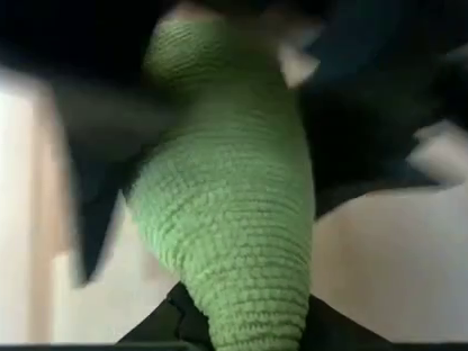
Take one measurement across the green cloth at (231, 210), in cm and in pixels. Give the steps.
Actual span ~ 4.1 cm
Opposite edges: (132, 210), (314, 210)
Span in pixels = 314 - 132 = 182 px
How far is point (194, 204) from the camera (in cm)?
7.5
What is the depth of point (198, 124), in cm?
7.8
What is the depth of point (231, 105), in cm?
7.9
